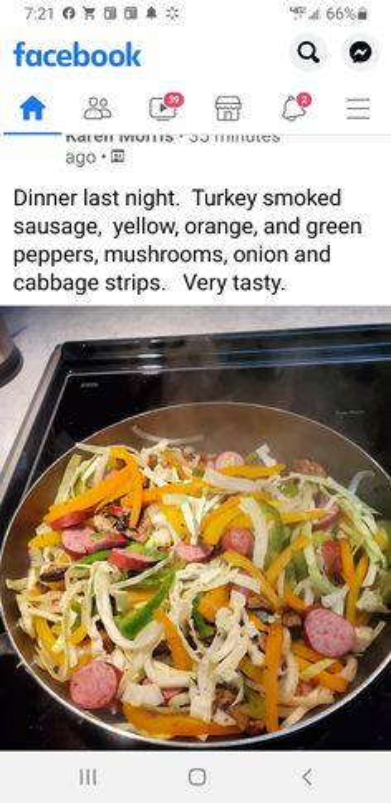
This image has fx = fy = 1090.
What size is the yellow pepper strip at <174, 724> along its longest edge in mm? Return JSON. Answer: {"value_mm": 77}
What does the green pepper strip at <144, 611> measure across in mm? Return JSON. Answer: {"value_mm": 11}
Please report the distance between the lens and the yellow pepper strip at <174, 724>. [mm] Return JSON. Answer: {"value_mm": 723}
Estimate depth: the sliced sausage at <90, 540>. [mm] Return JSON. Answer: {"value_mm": 839}
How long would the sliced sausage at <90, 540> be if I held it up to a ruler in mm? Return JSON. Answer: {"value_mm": 50}
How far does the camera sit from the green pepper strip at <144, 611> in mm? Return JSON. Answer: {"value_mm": 771}
